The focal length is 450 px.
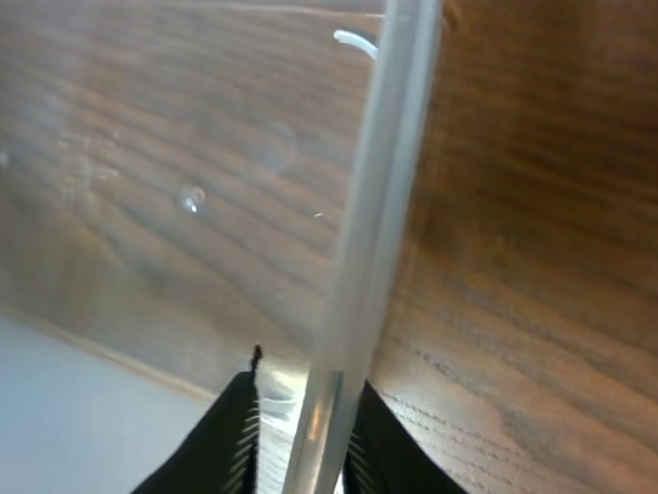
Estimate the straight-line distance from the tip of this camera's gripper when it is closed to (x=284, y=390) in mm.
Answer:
85

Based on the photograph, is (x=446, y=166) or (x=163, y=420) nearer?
(x=446, y=166)

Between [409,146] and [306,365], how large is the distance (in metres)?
0.091

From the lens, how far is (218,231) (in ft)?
0.603

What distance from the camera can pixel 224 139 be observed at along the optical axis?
18.2cm

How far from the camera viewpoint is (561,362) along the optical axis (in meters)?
0.147

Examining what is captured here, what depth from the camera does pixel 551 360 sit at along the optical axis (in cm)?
14.8

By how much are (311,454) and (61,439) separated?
0.451 feet

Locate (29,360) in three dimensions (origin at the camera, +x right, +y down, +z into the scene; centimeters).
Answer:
(-15.8, 6.0, 22.2)

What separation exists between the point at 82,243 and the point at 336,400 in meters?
0.141

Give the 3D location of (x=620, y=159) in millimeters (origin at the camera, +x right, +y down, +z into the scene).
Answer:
(88, -26, 140)

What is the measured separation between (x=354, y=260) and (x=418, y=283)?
24 millimetres

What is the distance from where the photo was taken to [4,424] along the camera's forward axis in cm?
23.1

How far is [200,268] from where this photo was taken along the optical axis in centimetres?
18.7

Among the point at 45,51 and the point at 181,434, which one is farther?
the point at 45,51

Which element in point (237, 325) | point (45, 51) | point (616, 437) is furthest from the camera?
point (45, 51)

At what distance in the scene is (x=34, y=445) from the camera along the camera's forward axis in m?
0.223

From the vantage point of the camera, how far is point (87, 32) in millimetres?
202

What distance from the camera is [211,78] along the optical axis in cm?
18.3

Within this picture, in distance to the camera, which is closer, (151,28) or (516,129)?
(516,129)

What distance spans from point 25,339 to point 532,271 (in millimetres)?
241

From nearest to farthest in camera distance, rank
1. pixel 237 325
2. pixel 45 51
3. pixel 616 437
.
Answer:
pixel 616 437 → pixel 237 325 → pixel 45 51

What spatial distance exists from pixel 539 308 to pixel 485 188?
0.042 metres

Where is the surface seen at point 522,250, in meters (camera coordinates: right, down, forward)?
(0.063, 0.001, 0.149)

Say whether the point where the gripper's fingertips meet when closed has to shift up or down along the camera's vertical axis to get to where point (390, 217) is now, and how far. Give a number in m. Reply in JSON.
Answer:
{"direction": "up", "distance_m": 0.045}

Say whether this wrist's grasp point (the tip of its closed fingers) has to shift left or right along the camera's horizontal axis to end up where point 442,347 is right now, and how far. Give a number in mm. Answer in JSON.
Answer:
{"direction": "right", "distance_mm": 46}

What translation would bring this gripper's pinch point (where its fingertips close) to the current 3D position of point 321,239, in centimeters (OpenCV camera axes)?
(0.4, -3.7, 7.5)
